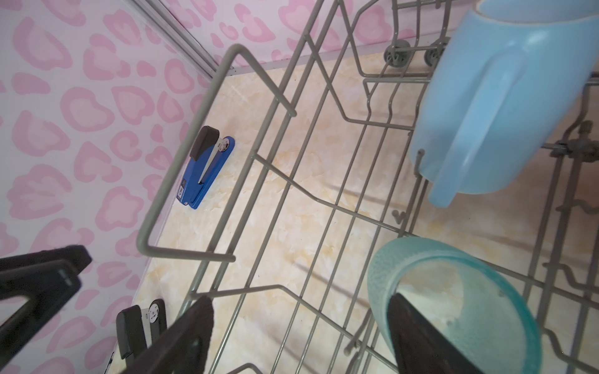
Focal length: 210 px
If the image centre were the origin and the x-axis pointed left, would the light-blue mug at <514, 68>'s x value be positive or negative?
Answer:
negative
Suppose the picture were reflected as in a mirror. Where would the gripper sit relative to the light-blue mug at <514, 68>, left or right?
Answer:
right
